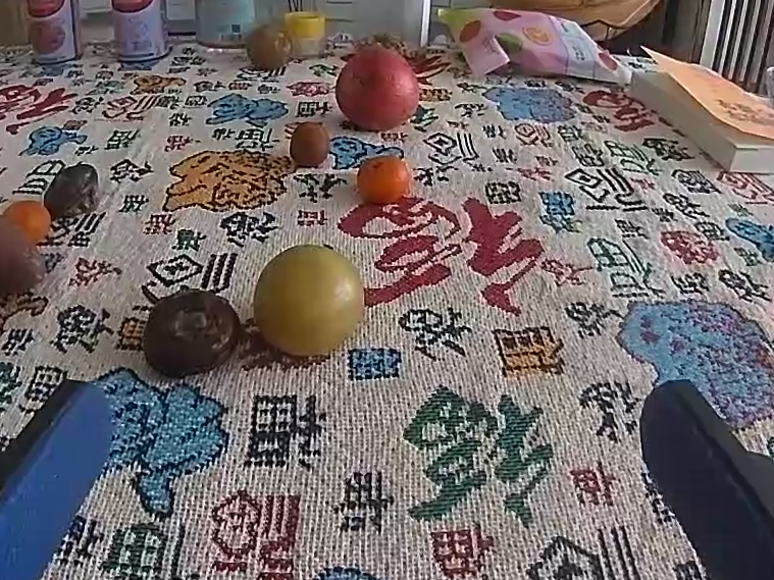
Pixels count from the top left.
Prompt: Which way in the image should the yellow-green fruit near (x=309, y=299) be dragged so it ends up nearer the dark brown fruit near (x=192, y=334), left or right?
Response: left

Prompt: If the dark brown fruit near (x=192, y=334) slid sideways at a constant speed, which way, left or right, would get it out of the photo later?
Response: right

